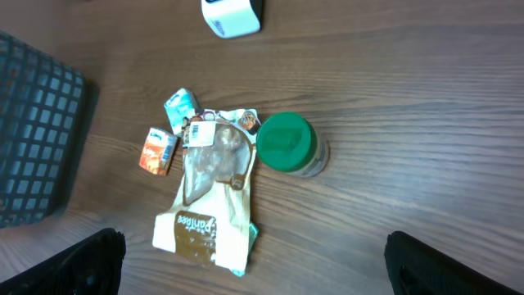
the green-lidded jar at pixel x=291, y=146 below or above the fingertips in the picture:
above
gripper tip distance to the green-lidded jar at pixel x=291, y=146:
0.195 m
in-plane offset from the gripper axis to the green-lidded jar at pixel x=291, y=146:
0.033 m right, then 0.047 m down
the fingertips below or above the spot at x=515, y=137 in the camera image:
below
